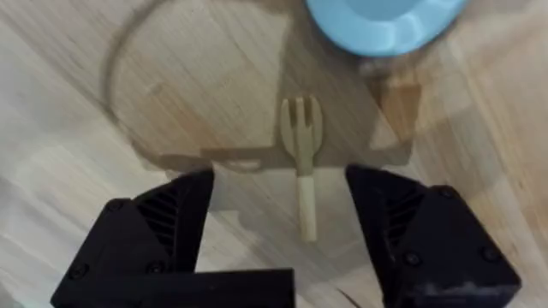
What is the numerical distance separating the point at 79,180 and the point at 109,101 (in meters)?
0.066

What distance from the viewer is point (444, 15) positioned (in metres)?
0.147

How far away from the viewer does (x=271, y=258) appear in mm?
247

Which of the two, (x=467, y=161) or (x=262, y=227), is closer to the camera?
(x=467, y=161)

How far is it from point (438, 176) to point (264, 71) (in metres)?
0.133

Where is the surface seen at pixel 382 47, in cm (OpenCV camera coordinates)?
(5.1, -5.0, 15.4)

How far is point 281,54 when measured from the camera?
0.169 metres

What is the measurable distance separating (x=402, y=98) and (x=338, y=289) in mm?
171

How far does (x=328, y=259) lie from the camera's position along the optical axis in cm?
24.7

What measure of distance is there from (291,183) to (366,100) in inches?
2.86

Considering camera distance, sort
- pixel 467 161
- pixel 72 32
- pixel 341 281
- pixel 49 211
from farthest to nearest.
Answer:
pixel 341 281 > pixel 49 211 > pixel 467 161 > pixel 72 32

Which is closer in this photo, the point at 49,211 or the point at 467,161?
the point at 467,161

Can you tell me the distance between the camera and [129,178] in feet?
0.689

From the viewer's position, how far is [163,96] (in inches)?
7.13

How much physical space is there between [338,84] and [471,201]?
130 millimetres

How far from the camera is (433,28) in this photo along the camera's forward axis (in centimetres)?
14.9

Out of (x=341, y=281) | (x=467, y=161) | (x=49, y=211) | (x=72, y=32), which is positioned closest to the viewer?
(x=72, y=32)

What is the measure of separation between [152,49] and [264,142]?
0.081m

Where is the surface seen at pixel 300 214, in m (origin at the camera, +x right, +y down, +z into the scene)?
(0.016, 0.046, 0.224)

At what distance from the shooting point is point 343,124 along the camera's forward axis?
18.9cm

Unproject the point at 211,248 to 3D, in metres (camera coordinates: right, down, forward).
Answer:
(-0.051, 0.077, 0.242)

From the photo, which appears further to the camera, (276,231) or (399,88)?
(276,231)

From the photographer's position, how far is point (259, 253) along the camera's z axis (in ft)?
0.802
